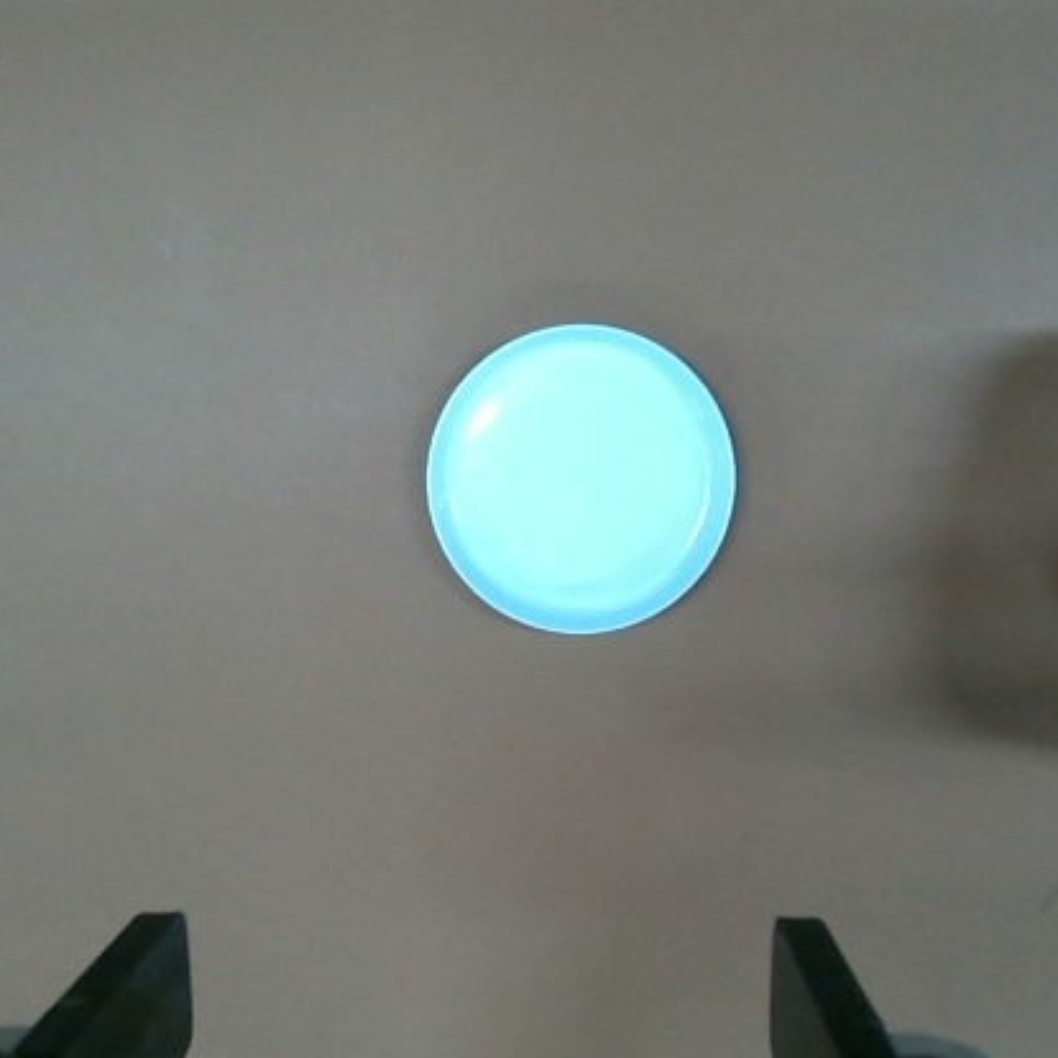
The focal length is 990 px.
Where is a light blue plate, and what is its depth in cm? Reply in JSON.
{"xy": [581, 479], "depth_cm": 60.9}
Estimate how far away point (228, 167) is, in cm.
59.7
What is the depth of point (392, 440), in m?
0.618
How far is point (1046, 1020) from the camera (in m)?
0.659
